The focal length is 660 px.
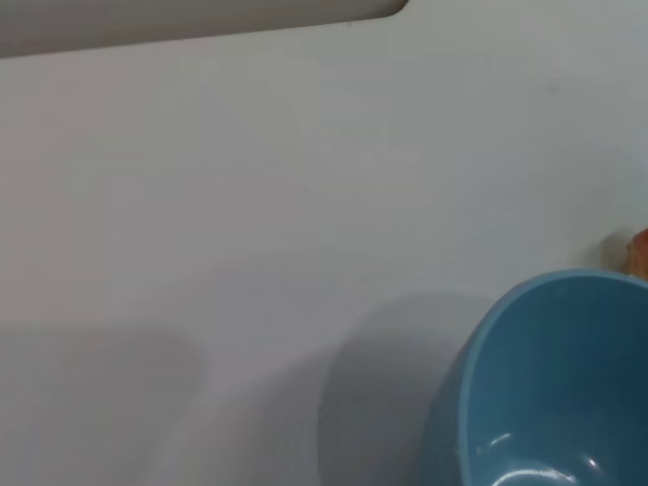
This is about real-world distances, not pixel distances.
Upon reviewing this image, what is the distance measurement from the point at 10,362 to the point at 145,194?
83 millimetres

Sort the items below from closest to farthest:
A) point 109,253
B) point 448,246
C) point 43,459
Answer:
1. point 43,459
2. point 109,253
3. point 448,246

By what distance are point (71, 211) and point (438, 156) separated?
0.598 ft

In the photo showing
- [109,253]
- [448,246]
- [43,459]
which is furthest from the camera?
[448,246]

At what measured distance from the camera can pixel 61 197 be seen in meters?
0.246

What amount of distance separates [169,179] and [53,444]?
4.48 inches

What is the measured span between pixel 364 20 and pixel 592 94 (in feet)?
0.499

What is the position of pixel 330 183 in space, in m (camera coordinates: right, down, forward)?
(0.003, -0.027, 0.302)

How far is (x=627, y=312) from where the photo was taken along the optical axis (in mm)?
223

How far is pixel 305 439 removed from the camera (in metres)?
0.229

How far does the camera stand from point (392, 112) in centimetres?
34.6

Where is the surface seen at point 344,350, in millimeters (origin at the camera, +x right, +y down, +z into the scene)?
(8, 42, 255)

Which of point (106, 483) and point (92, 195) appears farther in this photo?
point (92, 195)

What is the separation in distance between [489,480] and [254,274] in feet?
0.379

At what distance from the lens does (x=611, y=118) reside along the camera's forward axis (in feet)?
1.376

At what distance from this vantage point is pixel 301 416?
23.3cm

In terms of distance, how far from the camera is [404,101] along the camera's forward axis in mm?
354

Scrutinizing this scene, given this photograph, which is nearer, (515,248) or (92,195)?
(92,195)

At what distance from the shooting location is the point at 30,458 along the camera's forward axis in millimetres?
194

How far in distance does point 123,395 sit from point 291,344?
0.064 meters

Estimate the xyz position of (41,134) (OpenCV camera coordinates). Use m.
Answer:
(-0.111, -0.042, 0.259)

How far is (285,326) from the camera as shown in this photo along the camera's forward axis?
25.1cm

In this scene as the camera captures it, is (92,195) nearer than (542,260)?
Yes
